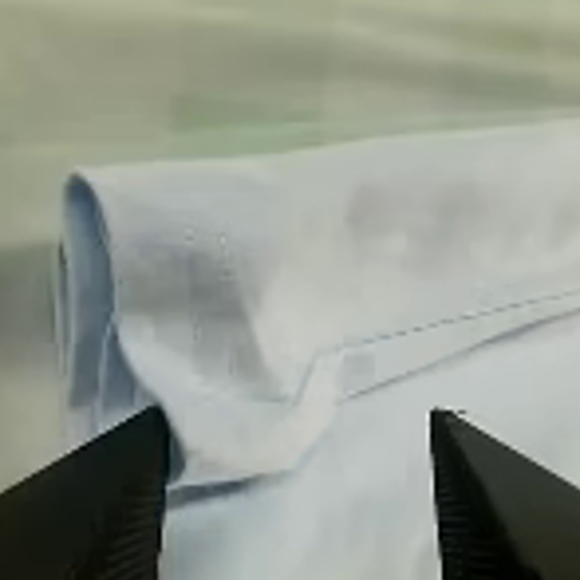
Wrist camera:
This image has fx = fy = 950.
What's the camera depth reading for the spot at (5, 404)? In mm, please.
=> The z-distance from the camera to the spot at (5, 404) is 186 mm.
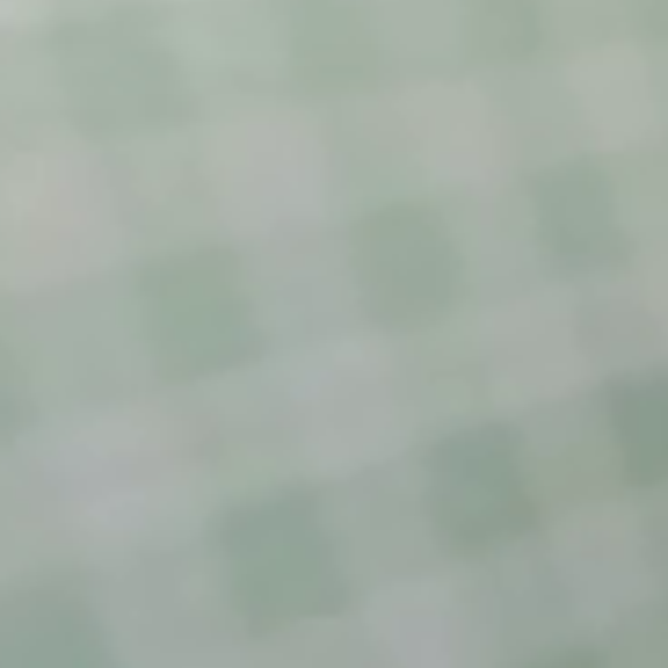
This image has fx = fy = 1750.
What's the camera depth reading for the spot at (54, 3)? In mm, please.
=> The z-distance from the camera to the spot at (54, 3) is 503 mm.
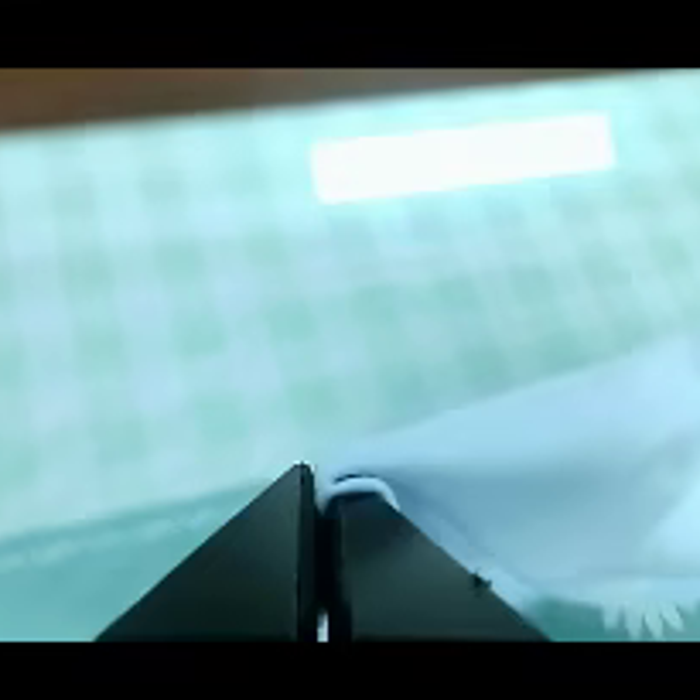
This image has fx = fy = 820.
What's the camera depth reading for the spot at (233, 169)? In mm, please.
=> The z-distance from the camera to the spot at (233, 169) is 755 mm.
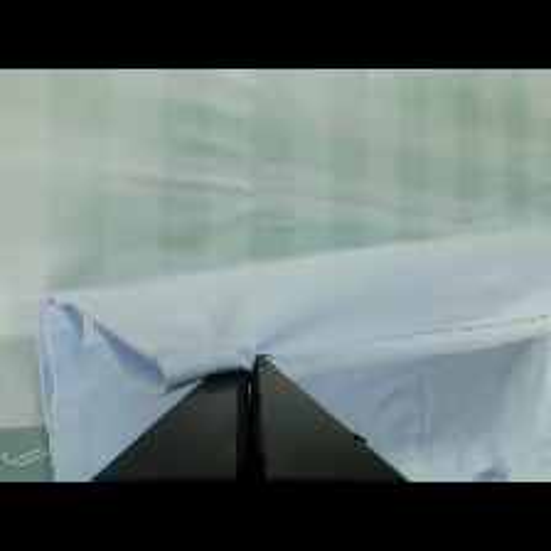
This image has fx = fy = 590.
What's the camera depth reading for the spot at (47, 175)? In mm, please.
=> The z-distance from the camera to the spot at (47, 175) is 391 mm.
